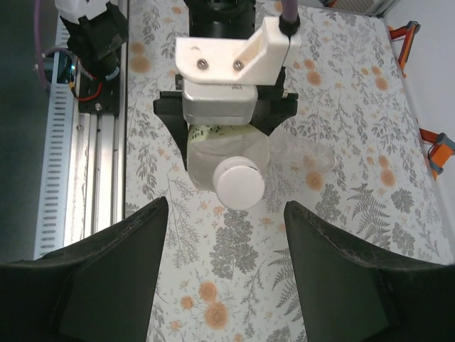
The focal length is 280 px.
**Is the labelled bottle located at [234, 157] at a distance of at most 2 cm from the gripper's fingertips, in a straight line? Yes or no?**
no

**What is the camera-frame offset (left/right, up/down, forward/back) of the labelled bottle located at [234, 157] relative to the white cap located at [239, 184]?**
left 0.2 cm, up 1.7 cm, forward 0.9 cm

